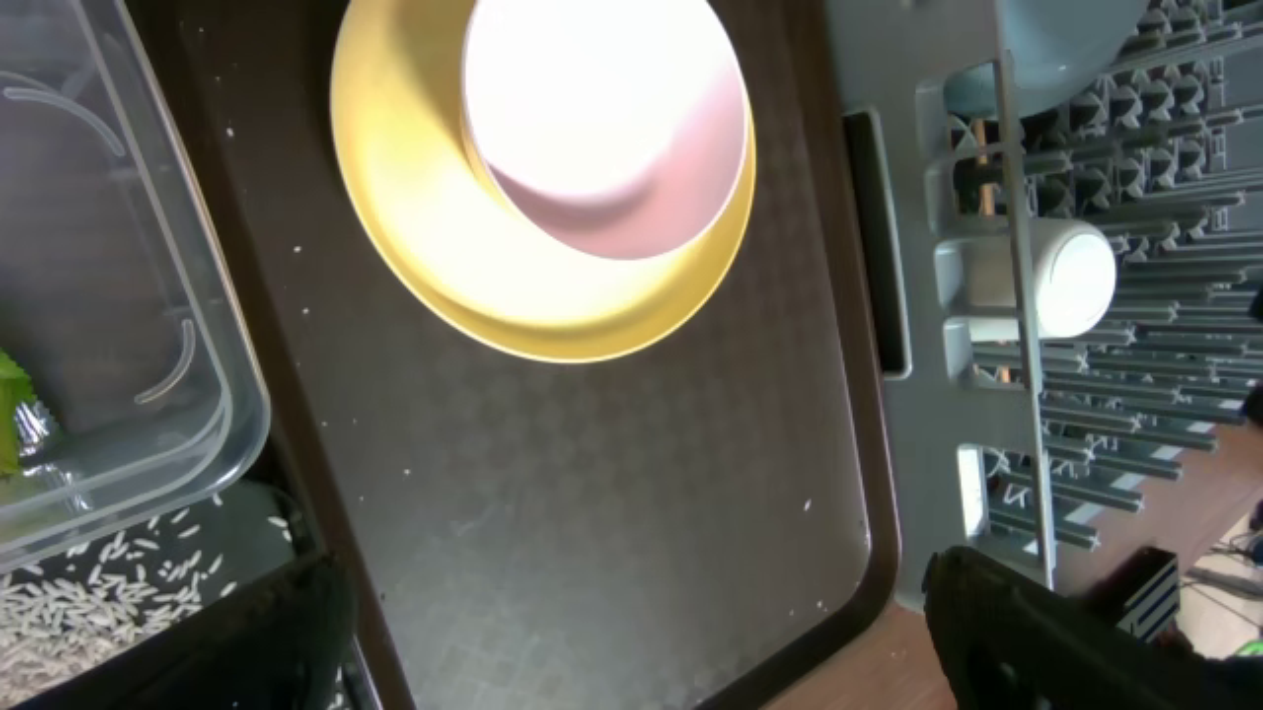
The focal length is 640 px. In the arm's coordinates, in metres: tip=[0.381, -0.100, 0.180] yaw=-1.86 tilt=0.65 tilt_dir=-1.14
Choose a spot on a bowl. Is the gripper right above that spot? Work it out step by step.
Bowl: at (602, 89)
Where the gripper would land: (400, 419)
Offset right in the image ≈ 0.083 m
Offset up in the image ≈ 0.144 m
Image right, in the arm's axes = (cos(yaw), sin(yaw)) = (cos(-1.86), sin(-1.86)) = (-0.285, -0.958)
Image up, in the arm's axes = (-sin(yaw), cos(yaw)) = (0.958, -0.285)
Move = offset right × image right + offset up × image up = 0.083 × (-0.285, -0.958) + 0.144 × (0.958, -0.285) = (0.114, -0.121) m
Goal = tip + move = (0.381, -0.100) + (0.114, -0.121) = (0.495, -0.221) m
Length of the move = √(0.114² + (-0.121)²) = 0.166 m
Lined up (within 0.02 m)? 0.166 ≥ 0.02, so no
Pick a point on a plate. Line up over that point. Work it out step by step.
Plate: at (559, 304)
Where the gripper would land: (400, 419)
Offset right in the image ≈ 0.066 m
Offset up in the image ≈ 0.048 m
Image right, in the arm's axes = (cos(yaw), sin(yaw)) = (cos(-1.86), sin(-1.86)) = (-0.285, -0.958)
Image up, in the arm's axes = (-sin(yaw), cos(yaw)) = (0.958, -0.285)
Move = offset right × image right + offset up × image up = 0.066 × (-0.285, -0.958) + 0.048 × (0.958, -0.285) = (0.027, -0.077) m
Goal = tip + move = (0.381, -0.100) + (0.027, -0.077) = (0.408, -0.177) m
Length of the move = √(0.027² + (-0.077)²) = 0.082 m
Lined up before moving (within 0.02 m)? 0.082 ≥ 0.02, so no
